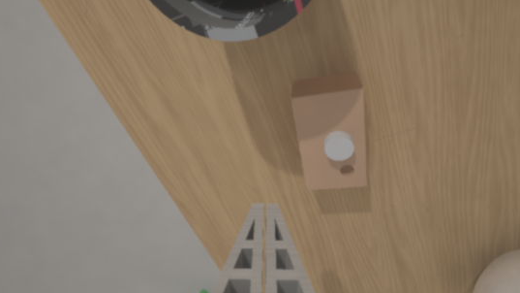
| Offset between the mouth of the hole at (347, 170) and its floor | 4 millimeters |
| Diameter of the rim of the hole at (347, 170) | 9 millimeters |
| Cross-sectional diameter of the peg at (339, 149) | 16 millimeters |
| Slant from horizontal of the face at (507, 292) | 81 deg |
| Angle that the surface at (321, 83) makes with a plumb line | 0 deg |
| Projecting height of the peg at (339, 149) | 7 millimeters |
